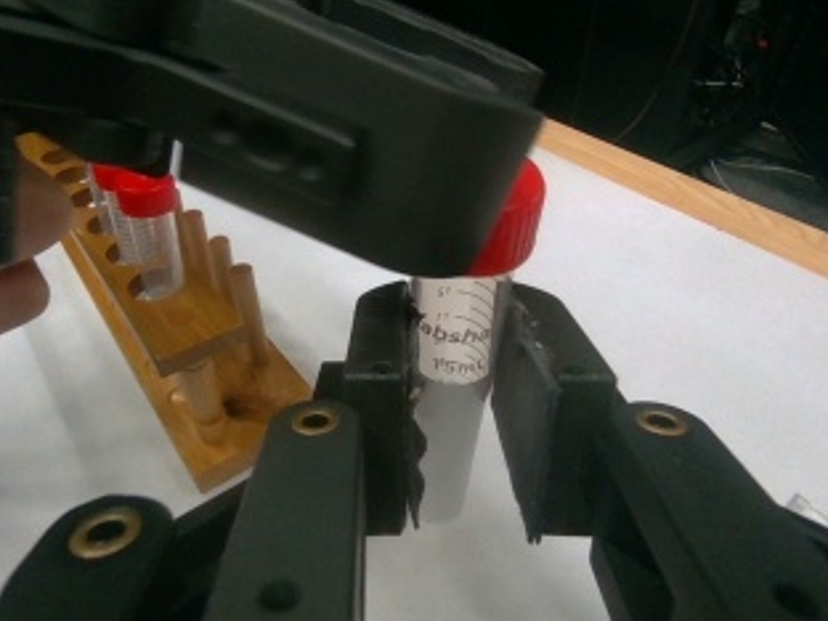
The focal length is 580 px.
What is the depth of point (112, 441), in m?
0.280
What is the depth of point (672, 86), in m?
1.451
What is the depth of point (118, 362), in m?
0.320
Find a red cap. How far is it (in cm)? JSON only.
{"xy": [508, 245], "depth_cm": 9.0}
